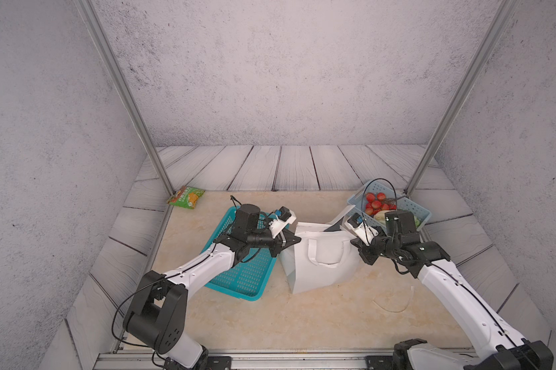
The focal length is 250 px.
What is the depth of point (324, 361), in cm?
76.5
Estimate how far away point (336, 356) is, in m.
0.778
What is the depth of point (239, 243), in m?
0.657
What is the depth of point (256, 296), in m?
0.796
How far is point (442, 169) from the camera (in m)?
1.032
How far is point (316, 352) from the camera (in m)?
0.799
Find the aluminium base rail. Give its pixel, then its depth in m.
(308, 368), 0.761 m
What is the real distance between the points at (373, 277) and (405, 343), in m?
0.280
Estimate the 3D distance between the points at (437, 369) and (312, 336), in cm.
36.4
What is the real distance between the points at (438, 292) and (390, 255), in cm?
15.6
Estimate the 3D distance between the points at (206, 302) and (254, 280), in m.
0.185
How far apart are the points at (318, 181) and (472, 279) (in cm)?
70.8
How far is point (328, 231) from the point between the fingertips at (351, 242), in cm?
8.5
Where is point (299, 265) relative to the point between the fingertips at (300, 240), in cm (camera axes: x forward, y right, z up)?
2.4, -0.2, -8.2
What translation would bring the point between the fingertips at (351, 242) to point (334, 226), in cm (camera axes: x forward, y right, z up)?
-3.3, -6.1, 5.2
